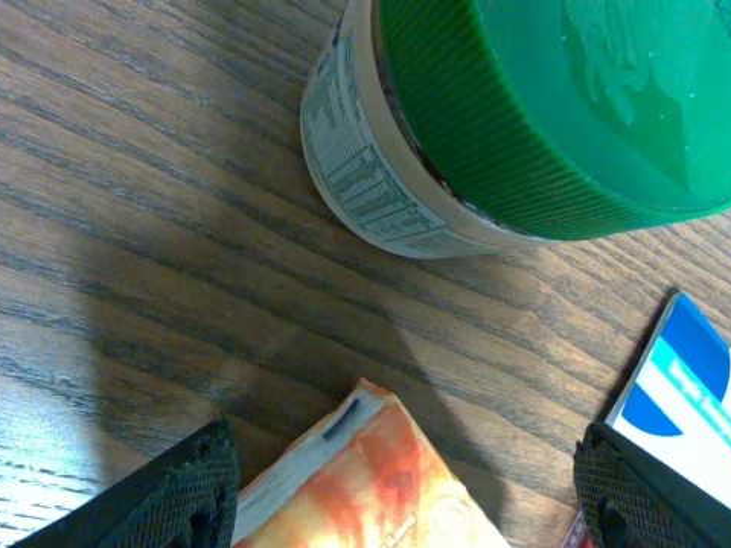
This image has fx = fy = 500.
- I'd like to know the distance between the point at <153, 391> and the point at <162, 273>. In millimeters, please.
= 28
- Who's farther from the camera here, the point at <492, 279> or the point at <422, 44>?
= point at <492, 279>
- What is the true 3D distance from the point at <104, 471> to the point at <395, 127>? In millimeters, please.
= 99
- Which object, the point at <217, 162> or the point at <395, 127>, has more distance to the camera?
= point at <217, 162>
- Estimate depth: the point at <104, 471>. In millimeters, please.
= 115
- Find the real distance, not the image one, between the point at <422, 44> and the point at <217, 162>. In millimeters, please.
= 76
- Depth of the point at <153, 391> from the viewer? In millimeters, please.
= 119
